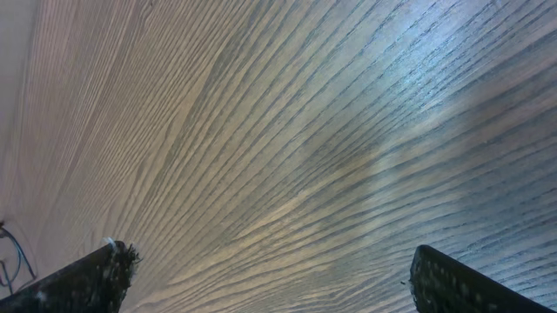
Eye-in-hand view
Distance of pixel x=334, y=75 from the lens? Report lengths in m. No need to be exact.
0.17 m
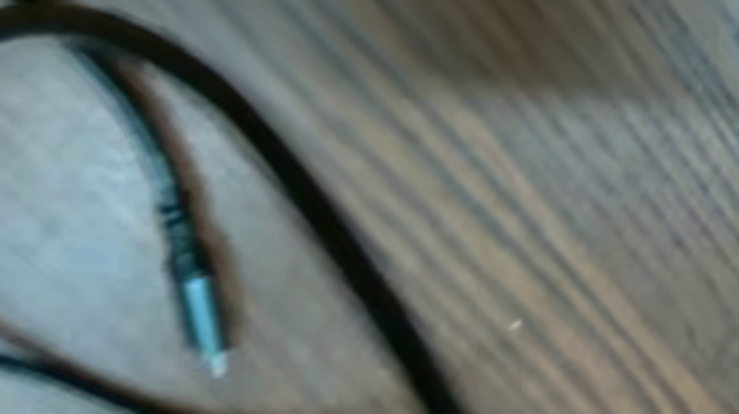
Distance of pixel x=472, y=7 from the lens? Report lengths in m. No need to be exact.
0.16 m
